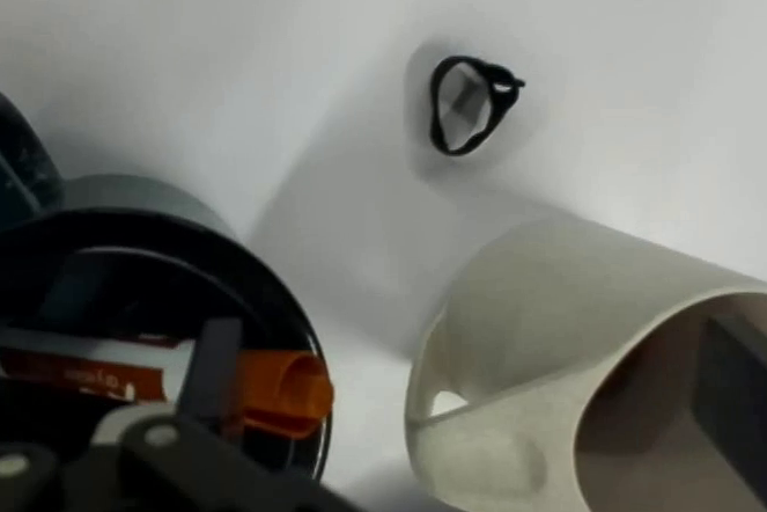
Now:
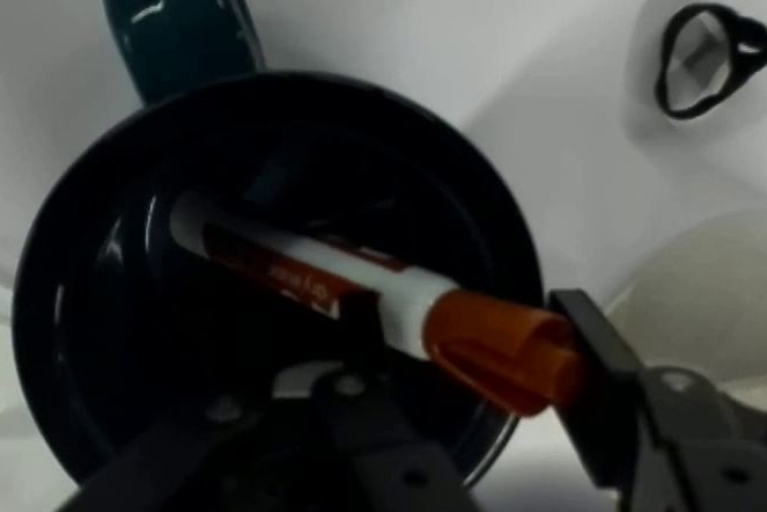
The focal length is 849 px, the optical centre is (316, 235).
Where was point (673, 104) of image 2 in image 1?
[450, 145]
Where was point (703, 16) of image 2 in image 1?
[460, 66]
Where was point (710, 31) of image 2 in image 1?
[469, 77]
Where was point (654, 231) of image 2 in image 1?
[457, 252]
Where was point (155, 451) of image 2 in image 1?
on the gripper
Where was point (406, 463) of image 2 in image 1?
on the gripper
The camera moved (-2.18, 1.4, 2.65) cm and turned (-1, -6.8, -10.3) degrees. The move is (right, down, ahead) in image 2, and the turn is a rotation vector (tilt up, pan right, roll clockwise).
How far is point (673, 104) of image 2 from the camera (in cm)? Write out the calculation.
Match in image 1: (450, 145)
Lens distortion: small
Without the rotation = (450, 145) rotated by (1, 6.8, 10.3) degrees = (571, 163)
Shift in x = 571 - 673 = -102 px
Pixels from centre = 571 - 316 = 255 px
Depth = (focal length · move right - pixels from centre · move ahead) / shift = (849 · (-2.18) - 255 · 2.65) / (-102) = (-1850.82 - 675.75) / (-102) = -2526.57 / (-102) = 24.8 cm
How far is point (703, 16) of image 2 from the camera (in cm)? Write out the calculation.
Match in image 1: (460, 66)
Lens distortion: small
Without the rotation = (460, 66) rotated by (1, 6.8, 10.3) degrees = (597, 84)
Shift in x = 597 - 703 = -106 px
Pixels from centre = 597 - 316 = 281 px
Depth = (focal length · move right - pixels from centre · move ahead) / shift = (849 · (-2.18) - 281 · 2.65) / (-106) = (-1850.82 - 744.65) / (-106) = -2595.47 / (-106) = 24.5 cm
